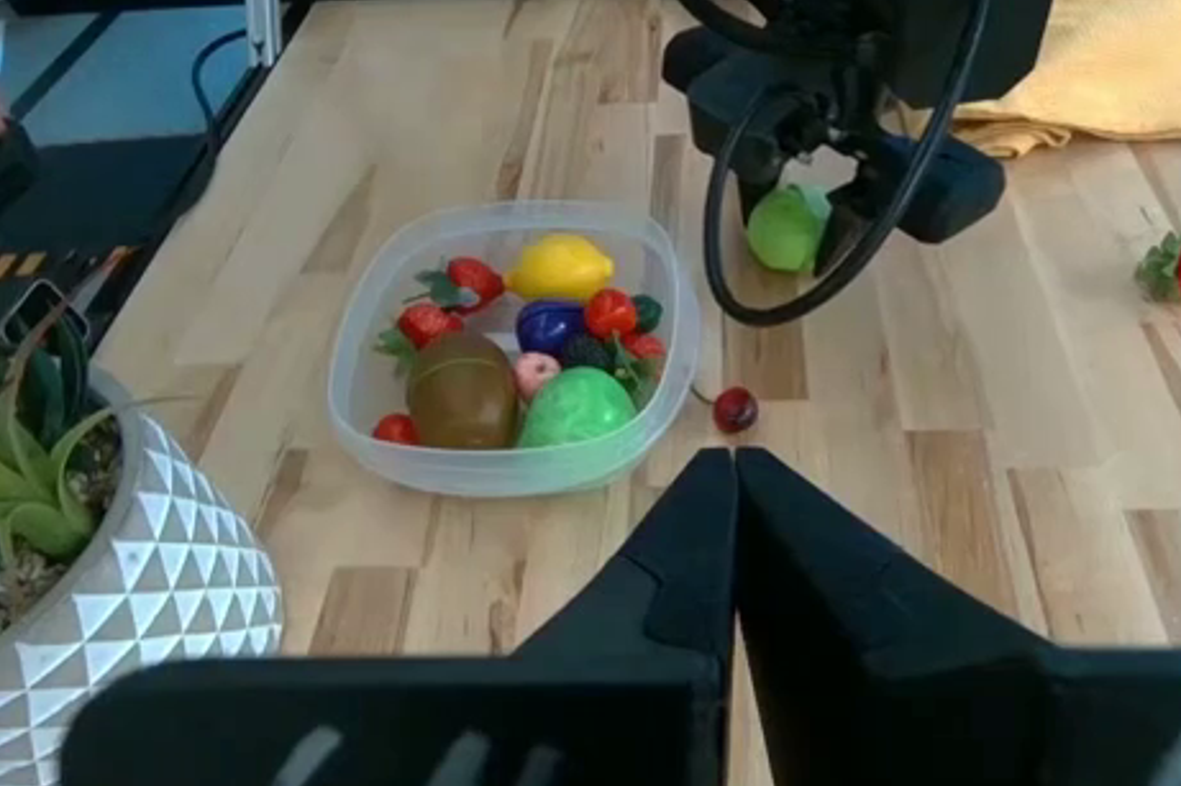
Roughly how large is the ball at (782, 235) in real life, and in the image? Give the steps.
Actual span ≈ 4.9 cm
Opposite edges: (772, 270), (797, 184)
Apparent span = √((797 - 772)² + (270 - 184)²) = 90 px
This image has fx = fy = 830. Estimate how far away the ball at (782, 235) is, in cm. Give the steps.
Distance = focal length · actual span / apparent span = 830 · 4.9 / 90 = 45.2 cm
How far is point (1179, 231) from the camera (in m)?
0.478
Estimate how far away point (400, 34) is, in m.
0.680
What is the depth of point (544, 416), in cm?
37.2
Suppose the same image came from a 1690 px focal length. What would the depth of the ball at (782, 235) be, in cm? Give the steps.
Distance = focal length · actual span / apparent span = 1690 · 4.9 / 90 = 92.0 cm
